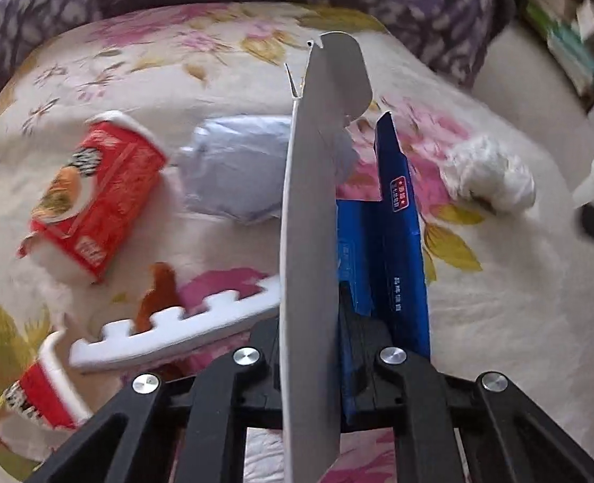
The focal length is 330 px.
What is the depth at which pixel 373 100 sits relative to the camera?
0.730 feet

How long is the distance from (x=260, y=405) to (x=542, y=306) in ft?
0.642

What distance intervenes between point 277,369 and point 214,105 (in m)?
0.188

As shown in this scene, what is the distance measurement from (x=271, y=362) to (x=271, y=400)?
0.49 inches

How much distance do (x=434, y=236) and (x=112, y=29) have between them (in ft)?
1.256

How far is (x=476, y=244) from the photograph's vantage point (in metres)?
0.184

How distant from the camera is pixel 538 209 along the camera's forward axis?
0.639 feet

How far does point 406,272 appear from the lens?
120mm

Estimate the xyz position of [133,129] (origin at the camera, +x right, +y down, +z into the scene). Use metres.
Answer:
(-0.099, -0.064, 0.169)

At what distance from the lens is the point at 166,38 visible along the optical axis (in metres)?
0.249

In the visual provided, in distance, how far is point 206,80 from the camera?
219mm

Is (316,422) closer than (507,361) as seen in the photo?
Yes

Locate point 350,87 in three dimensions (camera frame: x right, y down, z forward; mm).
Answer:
(23, -68, 133)

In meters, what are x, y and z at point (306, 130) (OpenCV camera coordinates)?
(0.003, -0.035, 0.099)

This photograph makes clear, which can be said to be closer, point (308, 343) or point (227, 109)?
point (308, 343)

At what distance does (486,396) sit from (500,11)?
56.5 cm

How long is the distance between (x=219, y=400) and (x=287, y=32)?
0.294m

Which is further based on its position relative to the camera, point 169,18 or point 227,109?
point 169,18

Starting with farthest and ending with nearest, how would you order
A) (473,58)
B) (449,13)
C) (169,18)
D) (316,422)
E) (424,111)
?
1. (473,58)
2. (449,13)
3. (169,18)
4. (424,111)
5. (316,422)

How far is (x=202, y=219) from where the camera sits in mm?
187

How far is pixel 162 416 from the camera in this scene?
0.065 metres

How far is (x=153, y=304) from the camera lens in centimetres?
14.9

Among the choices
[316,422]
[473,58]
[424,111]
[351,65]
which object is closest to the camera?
[316,422]
